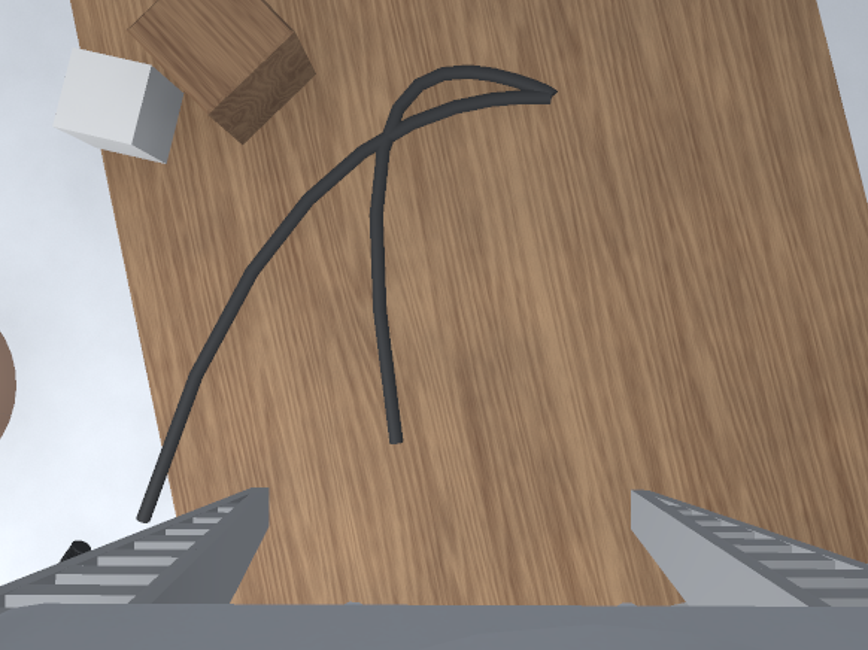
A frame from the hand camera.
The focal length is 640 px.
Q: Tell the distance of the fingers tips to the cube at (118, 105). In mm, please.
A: 242
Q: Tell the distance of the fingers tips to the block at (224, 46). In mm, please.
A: 219
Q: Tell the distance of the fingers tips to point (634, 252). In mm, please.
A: 204
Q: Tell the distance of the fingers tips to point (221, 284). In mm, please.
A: 207
